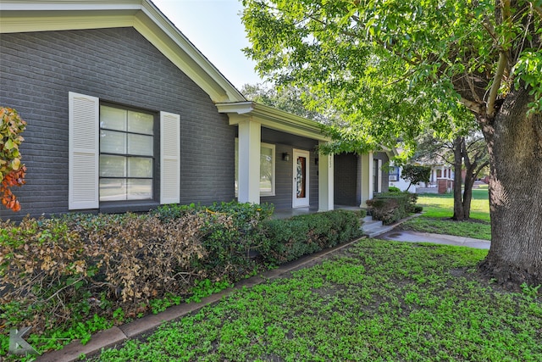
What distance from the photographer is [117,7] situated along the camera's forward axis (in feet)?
15.8

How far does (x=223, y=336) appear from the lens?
295 cm

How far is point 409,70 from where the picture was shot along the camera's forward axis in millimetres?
4934

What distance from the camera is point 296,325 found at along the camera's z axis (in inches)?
127

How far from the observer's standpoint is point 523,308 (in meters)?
3.71

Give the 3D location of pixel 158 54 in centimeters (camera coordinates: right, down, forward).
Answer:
(-218, -245, 564)

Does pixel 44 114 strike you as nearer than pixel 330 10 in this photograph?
Yes

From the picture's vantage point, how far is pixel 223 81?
636 centimetres

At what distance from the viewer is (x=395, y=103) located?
5.97 m

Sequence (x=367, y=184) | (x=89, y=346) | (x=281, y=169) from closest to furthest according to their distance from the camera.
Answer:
(x=89, y=346) → (x=281, y=169) → (x=367, y=184)

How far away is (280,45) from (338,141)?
120 inches

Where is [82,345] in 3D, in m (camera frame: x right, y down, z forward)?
(-1.82, 1.58, 2.80)

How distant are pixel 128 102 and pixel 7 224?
104 inches

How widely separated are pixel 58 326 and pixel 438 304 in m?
4.49

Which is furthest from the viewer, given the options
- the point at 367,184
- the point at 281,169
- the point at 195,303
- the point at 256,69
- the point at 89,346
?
the point at 367,184

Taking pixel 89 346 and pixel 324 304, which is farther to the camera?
pixel 324 304

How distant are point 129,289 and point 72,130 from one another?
275 cm

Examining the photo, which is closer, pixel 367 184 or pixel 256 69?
pixel 256 69

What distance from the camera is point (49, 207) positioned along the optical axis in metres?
4.26

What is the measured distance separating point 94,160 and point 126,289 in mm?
2465

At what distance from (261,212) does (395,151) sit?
1148 cm

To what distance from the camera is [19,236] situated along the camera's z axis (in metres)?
2.86

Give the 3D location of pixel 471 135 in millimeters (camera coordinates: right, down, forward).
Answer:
(8563, -1955, 12422)
